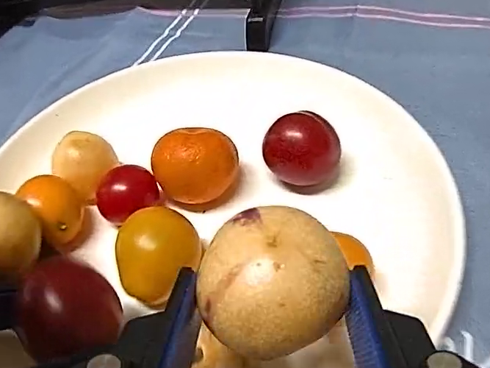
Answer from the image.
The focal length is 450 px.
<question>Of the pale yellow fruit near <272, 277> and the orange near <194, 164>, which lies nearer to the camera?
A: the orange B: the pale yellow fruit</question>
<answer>B</answer>
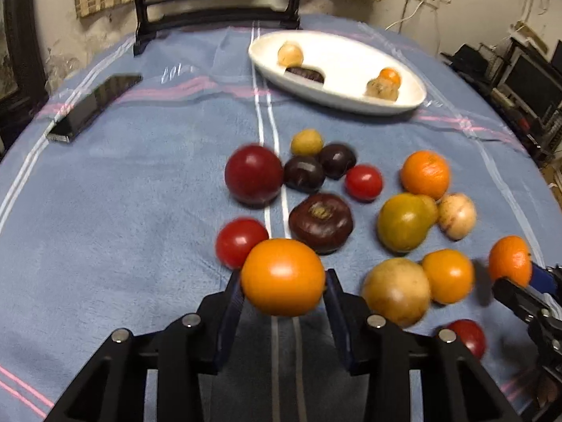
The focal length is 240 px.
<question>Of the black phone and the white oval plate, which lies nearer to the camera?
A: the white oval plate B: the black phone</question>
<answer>B</answer>
